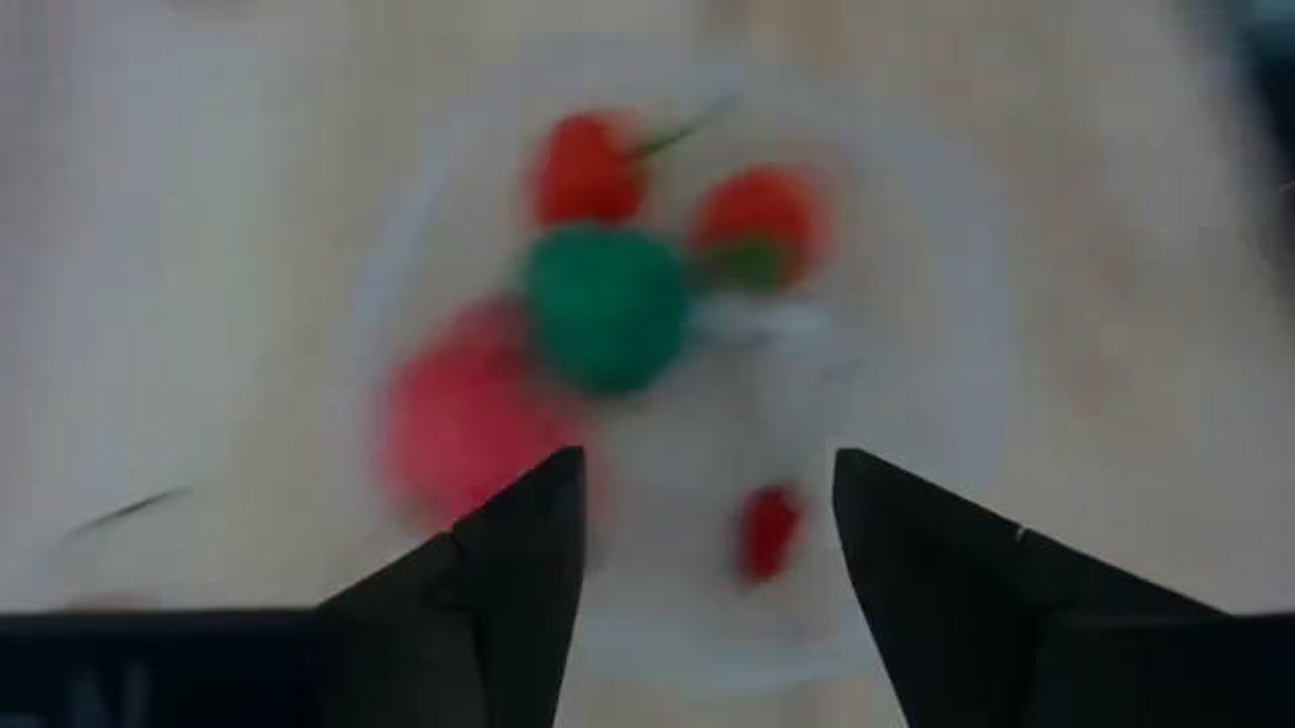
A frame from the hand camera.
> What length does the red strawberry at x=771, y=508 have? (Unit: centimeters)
3.1 centimeters.
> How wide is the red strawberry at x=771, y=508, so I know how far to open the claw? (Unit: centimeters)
1.6 centimeters.
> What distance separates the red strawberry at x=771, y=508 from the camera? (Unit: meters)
0.209 meters.
